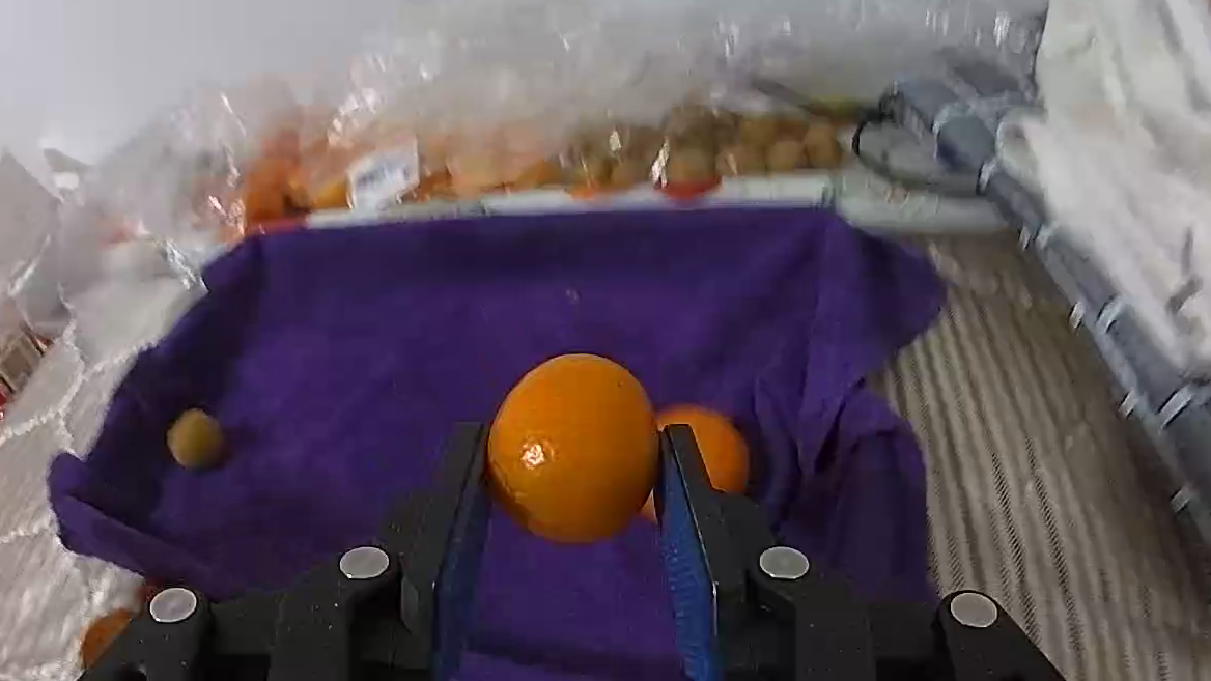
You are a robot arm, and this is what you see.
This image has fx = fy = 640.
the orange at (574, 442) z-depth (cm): 10
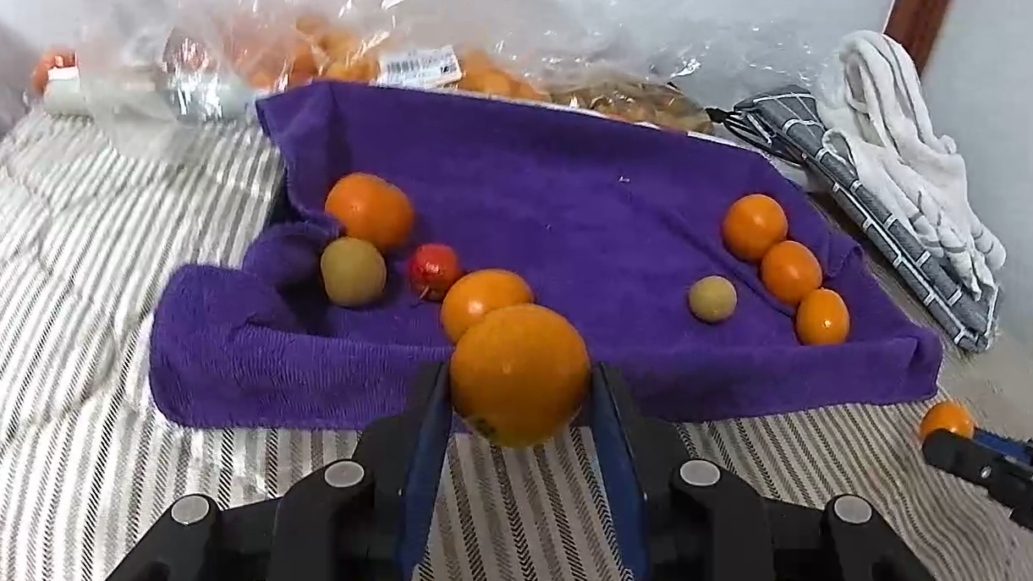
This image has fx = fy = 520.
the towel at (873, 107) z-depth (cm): 39
